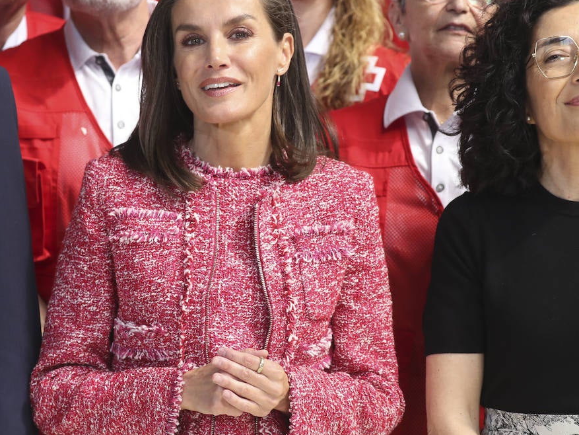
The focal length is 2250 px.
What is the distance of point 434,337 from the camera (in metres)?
4.70

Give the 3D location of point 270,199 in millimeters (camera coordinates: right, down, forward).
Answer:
(-39, -37, 4586)

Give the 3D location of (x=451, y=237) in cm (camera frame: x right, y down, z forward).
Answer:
(35, 4, 483)

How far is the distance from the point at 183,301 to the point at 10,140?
0.50 meters

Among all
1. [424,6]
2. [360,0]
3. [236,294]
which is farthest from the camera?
[360,0]

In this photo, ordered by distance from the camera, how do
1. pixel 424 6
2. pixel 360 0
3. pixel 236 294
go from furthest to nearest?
1. pixel 360 0
2. pixel 424 6
3. pixel 236 294

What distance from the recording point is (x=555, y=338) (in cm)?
453

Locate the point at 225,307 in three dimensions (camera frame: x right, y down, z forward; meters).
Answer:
(-0.13, 0.18, 4.44)

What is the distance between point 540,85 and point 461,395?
710 millimetres

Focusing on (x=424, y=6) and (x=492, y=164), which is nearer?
(x=492, y=164)

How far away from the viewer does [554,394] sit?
4.49 metres

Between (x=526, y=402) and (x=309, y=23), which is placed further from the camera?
(x=309, y=23)

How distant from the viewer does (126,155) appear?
187 inches

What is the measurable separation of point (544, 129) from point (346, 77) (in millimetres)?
2028

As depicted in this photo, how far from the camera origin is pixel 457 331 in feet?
15.3

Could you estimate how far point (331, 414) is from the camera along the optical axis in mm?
4346

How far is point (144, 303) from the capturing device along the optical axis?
446cm

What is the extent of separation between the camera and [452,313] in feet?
15.3

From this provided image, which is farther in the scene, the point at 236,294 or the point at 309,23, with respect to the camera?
the point at 309,23

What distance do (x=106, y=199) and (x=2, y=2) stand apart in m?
2.96

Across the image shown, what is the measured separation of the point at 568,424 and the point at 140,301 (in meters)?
0.88

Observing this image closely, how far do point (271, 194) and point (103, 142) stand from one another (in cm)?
154

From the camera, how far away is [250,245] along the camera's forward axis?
14.9 feet
